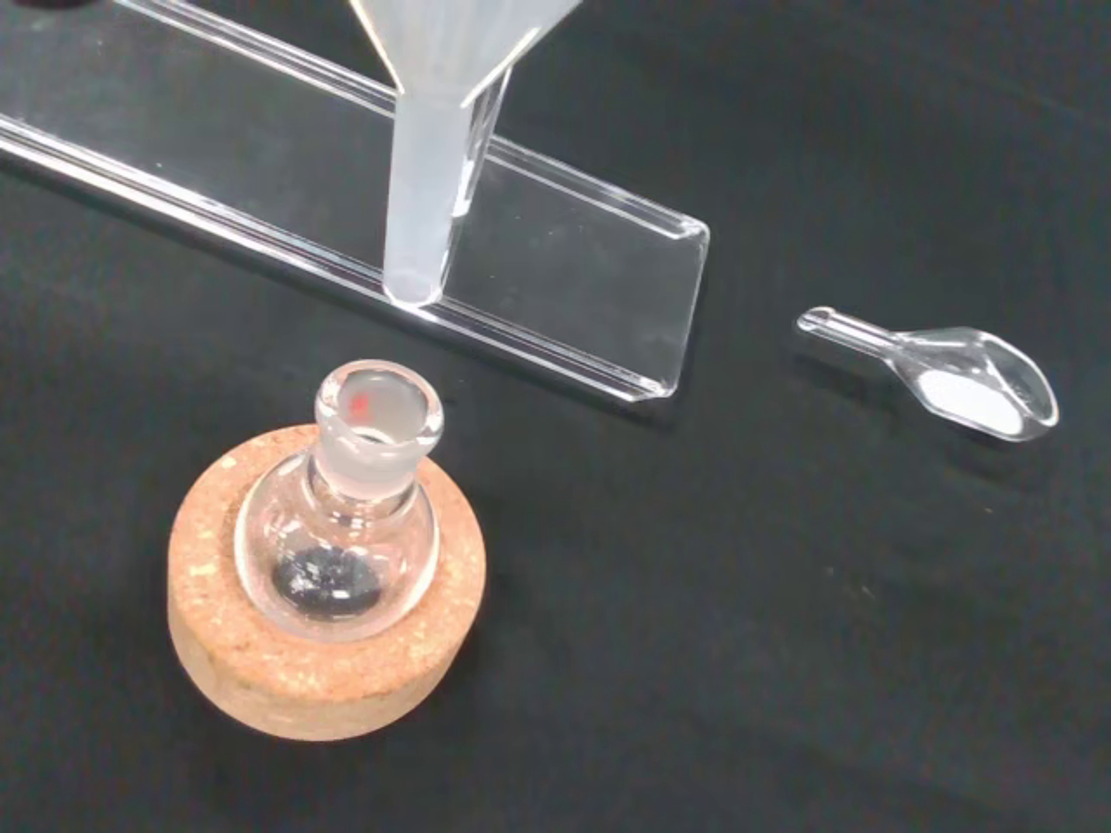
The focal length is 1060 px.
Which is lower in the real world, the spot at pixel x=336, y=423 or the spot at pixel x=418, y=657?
Of the spot at pixel x=336, y=423 and the spot at pixel x=418, y=657, the spot at pixel x=418, y=657 is lower.
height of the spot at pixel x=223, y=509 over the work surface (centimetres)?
The spot at pixel x=223, y=509 is 3.0 centimetres above the work surface.
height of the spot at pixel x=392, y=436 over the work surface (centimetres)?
Relative to the work surface, the height of the spot at pixel x=392, y=436 is 8.4 centimetres.
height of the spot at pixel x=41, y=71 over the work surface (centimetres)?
Measured up from the work surface, the spot at pixel x=41, y=71 is at 0.0 centimetres.
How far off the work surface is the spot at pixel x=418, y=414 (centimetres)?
The spot at pixel x=418, y=414 is 8.6 centimetres above the work surface.
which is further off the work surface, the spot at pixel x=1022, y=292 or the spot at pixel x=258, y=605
The one that's higher is the spot at pixel x=258, y=605.
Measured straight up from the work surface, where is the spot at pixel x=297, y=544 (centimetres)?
Relative to the work surface, the height of the spot at pixel x=297, y=544 is 4.1 centimetres.
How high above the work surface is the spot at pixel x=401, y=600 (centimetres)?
The spot at pixel x=401, y=600 is 3.3 centimetres above the work surface.
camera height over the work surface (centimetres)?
The lens's height over the work surface is 26.8 centimetres.
